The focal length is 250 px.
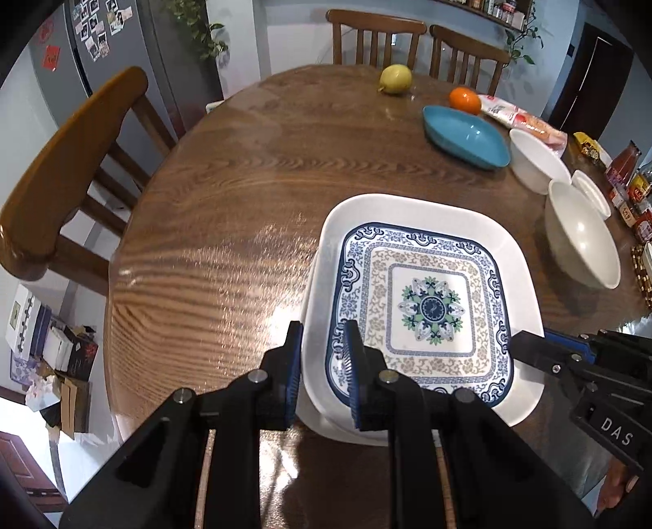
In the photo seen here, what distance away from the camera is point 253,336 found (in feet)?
0.530

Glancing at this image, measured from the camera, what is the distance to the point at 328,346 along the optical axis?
12.9 cm

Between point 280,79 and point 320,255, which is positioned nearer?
point 320,255

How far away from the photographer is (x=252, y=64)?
0.899 meters

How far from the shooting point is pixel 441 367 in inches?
4.75

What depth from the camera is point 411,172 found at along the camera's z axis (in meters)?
0.247

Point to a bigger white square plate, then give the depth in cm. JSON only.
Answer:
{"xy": [408, 208], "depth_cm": 16.4}

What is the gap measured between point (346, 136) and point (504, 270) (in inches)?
9.16

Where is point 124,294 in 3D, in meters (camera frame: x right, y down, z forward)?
(-0.185, 0.026, 0.172)

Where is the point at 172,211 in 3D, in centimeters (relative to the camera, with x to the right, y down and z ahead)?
(-16.0, -5.7, 21.8)

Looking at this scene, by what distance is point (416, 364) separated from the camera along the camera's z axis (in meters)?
0.122

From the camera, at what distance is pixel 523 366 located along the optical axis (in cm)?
11.3

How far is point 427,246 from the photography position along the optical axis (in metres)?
0.162

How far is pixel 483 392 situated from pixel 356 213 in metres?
0.140

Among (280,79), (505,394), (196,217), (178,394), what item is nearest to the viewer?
(178,394)

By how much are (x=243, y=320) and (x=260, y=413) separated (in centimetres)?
10.9

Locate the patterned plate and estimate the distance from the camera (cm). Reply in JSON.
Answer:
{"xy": [424, 309], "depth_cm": 13.8}

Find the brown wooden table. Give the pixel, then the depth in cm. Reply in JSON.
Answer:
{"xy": [228, 212], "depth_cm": 21.5}

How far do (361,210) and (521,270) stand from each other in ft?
0.404

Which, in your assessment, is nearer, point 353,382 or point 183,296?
point 353,382
